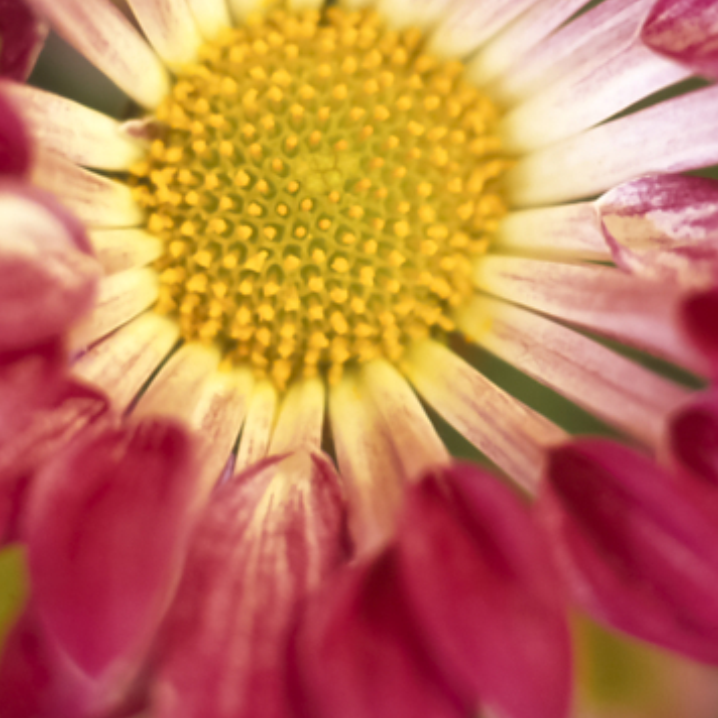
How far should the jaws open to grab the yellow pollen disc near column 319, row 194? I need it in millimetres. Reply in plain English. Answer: 15 millimeters, roughly.
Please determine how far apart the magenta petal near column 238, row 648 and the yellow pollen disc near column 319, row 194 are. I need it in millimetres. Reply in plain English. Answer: Best guess: 23 millimeters.
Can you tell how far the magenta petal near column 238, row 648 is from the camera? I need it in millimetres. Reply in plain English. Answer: Roughly 79 millimeters.
